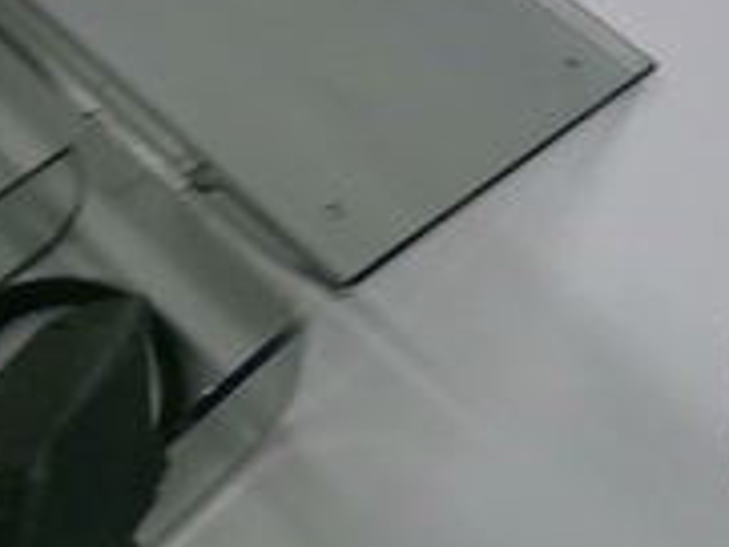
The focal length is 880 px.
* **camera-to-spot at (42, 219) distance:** 18.5 centimeters
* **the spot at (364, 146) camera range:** 20.3 centimeters
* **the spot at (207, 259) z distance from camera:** 18.6 centimeters
